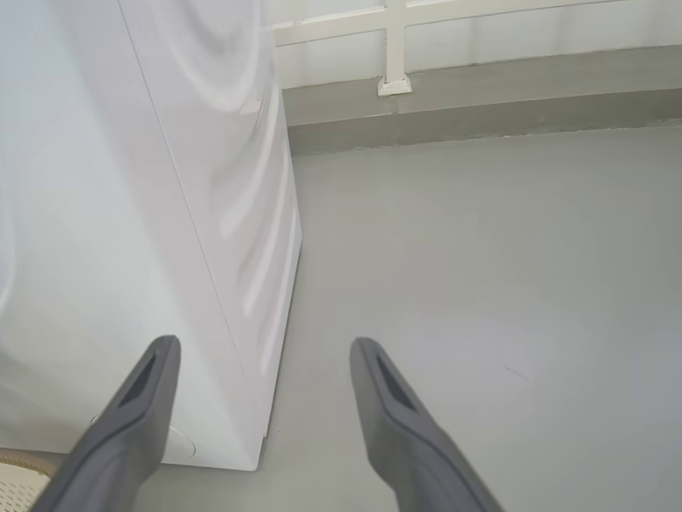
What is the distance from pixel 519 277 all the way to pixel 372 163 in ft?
1.353

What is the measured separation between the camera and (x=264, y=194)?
0.496 metres

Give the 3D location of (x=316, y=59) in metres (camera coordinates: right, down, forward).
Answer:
(-0.061, -0.450, 1.085)

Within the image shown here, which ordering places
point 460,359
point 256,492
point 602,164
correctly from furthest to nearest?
point 602,164, point 460,359, point 256,492

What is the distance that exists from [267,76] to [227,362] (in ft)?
1.146

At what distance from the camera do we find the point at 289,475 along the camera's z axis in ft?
1.406

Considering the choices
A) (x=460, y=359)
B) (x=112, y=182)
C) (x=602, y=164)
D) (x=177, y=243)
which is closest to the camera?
(x=112, y=182)

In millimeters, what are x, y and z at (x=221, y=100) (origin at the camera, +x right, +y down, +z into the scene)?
(-95, -124, 356)

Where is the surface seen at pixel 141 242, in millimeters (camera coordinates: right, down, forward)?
(-107, -8, 225)

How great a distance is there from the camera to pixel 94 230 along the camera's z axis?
0.726 feet

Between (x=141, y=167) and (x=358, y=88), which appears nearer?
(x=141, y=167)

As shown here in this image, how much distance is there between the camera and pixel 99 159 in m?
0.195

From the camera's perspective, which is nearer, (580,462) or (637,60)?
(580,462)

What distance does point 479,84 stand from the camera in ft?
3.391

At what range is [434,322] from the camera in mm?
590

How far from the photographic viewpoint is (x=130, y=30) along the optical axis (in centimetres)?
21.4

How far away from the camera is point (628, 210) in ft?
2.432

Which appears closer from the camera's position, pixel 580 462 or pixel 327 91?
pixel 580 462

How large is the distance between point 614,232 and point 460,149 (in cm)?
34.0

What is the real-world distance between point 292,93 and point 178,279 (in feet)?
3.177

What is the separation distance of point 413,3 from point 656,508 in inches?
36.73

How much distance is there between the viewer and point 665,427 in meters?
0.459

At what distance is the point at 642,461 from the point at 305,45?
3.244ft
